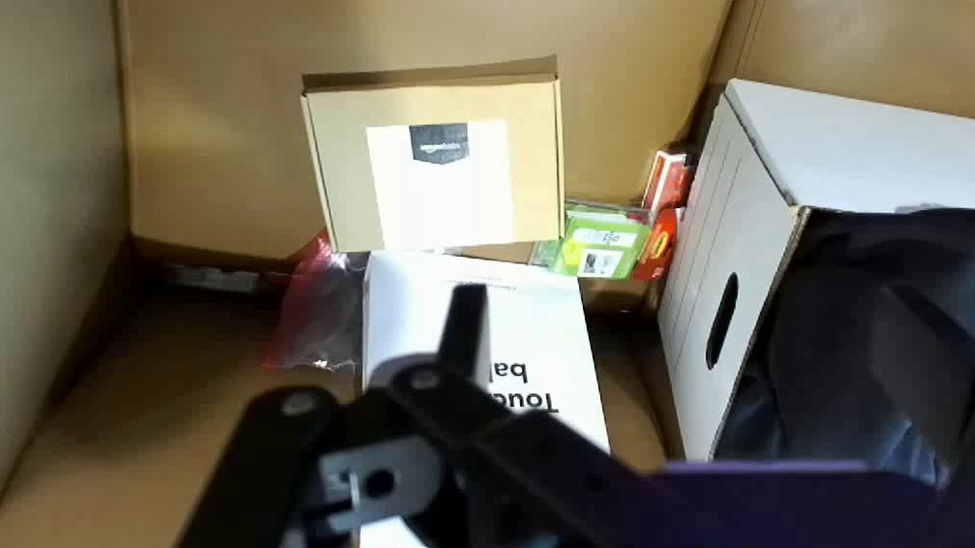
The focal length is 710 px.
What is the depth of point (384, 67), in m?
0.689
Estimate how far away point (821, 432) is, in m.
0.512
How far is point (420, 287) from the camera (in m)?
0.753
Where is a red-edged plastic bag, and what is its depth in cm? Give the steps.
Pixel: (318, 336)
Opposite edges: (283, 295), (361, 320)
Span in the image = √((361 − 283)² + (320 − 295)²) = 82 px
Actual span ≈ 8.9 cm
Distance from the camera = focal length × actual span / span in the image = 710 × 8.9 / 82 = 77.1 cm
